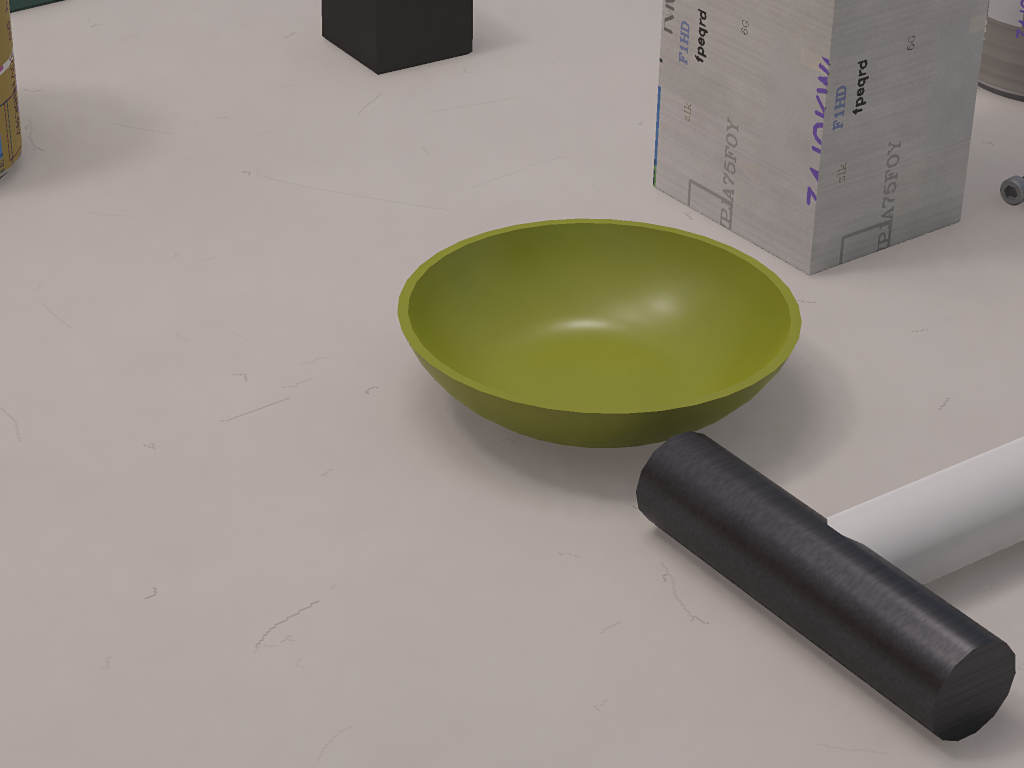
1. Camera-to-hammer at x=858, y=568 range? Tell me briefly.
569mm from the camera.
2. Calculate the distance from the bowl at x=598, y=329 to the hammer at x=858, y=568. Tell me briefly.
About 165mm, straight-line.
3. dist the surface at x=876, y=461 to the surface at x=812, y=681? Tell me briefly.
Approximately 104mm.
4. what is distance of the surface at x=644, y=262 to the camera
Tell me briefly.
718mm.
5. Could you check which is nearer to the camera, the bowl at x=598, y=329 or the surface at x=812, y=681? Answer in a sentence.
I'd say the surface at x=812, y=681.
